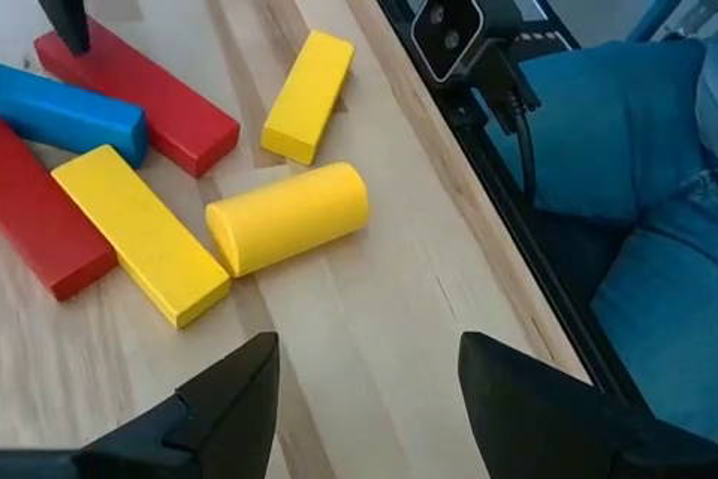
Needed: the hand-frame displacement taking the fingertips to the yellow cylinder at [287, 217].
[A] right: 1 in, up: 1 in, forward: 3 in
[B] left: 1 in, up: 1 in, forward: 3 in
[B]
